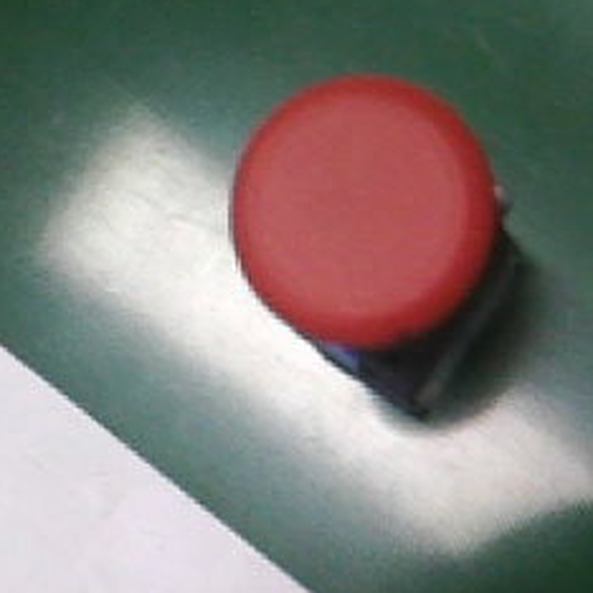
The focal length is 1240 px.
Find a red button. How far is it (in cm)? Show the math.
Pixel: (366, 204)
Edges: (270, 306), (458, 117)
Size in the image = √((458 - 270)² + (306 - 117)²) = 267 px
Real size ≈ 3.3 cm
Distance from the camera = focal length · real size / size in the image = 1240 · 3.3 / 267 = 15.3 cm
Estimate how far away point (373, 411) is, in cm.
24.5
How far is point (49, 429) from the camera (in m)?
0.328
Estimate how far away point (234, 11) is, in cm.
25.9
